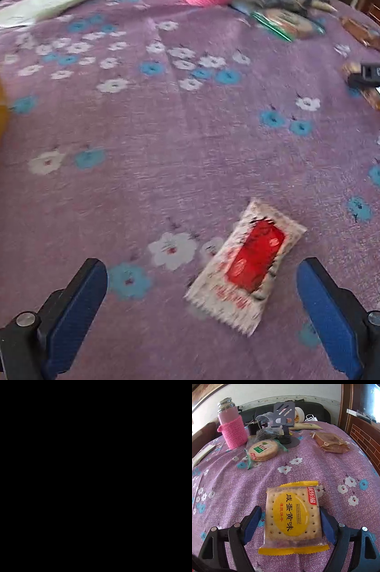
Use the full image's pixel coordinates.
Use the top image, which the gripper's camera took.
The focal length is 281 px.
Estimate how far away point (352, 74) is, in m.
0.273
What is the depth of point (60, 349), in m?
0.064
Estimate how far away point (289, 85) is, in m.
0.265
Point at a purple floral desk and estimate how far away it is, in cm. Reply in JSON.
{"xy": [170, 143], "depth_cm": 19.8}
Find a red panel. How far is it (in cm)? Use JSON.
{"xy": [246, 266], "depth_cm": 15.1}
